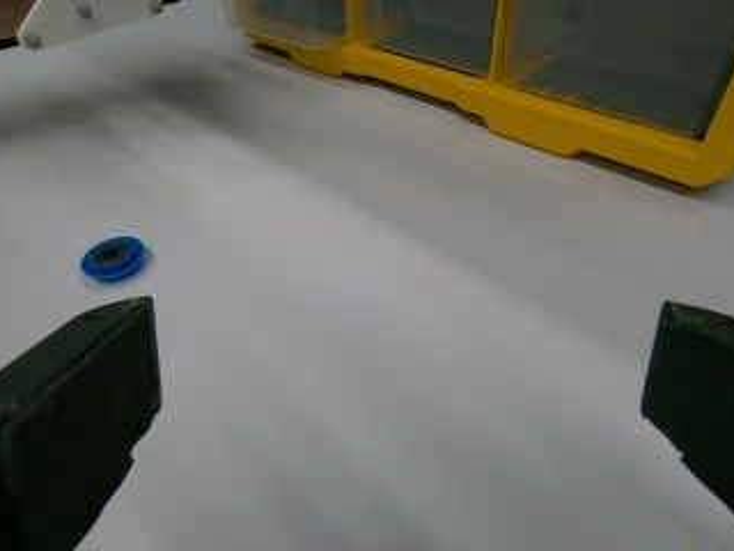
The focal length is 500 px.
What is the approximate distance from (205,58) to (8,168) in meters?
0.195

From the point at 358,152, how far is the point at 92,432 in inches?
10.13

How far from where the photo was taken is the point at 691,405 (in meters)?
0.084

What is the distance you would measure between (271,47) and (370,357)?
0.358 meters

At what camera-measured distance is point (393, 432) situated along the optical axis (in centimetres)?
16.8

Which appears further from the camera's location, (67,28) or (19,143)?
(19,143)

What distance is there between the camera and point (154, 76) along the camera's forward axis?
414 mm

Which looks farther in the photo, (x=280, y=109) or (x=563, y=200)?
(x=280, y=109)

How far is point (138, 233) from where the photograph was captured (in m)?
0.257

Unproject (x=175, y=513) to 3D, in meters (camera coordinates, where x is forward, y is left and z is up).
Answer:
(0.152, 0.059, -0.074)

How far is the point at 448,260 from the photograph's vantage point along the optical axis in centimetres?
22.9

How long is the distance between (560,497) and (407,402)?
0.055 m

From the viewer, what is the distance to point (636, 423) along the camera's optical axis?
167 mm

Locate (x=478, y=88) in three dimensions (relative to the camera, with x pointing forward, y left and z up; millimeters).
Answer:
(306, -68, 114)

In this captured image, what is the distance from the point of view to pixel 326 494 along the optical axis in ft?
0.506

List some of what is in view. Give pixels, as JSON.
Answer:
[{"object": "blue ring", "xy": [113, 258]}]

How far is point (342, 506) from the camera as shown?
152mm

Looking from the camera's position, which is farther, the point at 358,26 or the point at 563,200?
the point at 358,26
